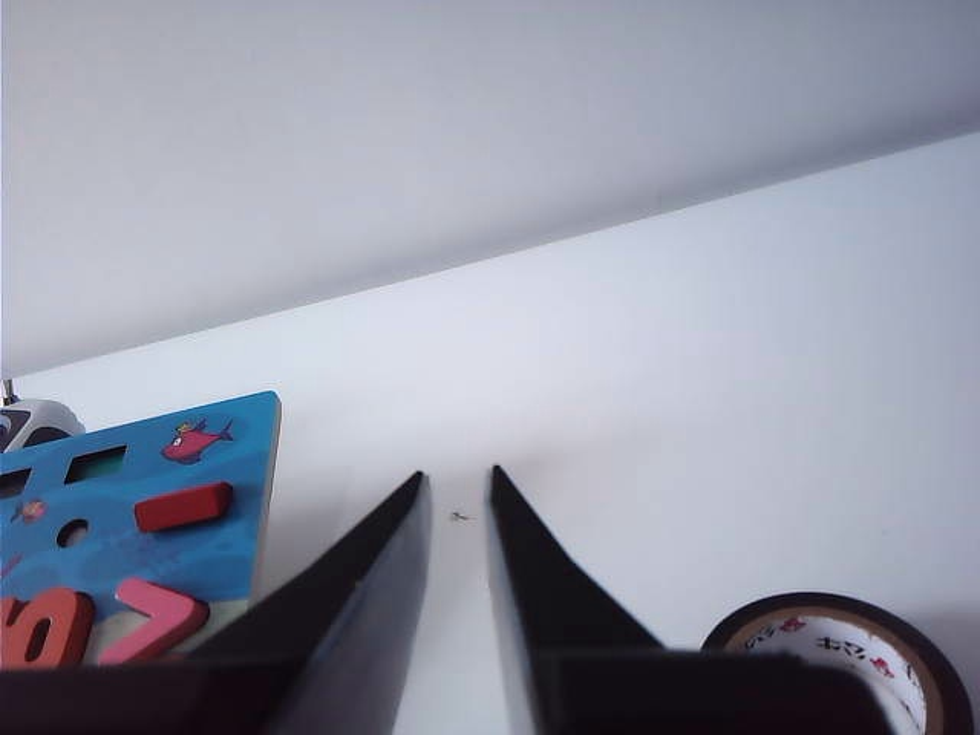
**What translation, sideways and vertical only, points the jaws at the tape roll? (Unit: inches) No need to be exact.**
It needs 4 inches to the right and 3 inches down.

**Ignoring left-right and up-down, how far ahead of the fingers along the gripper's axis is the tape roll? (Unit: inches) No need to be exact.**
Approx. 1 inch.

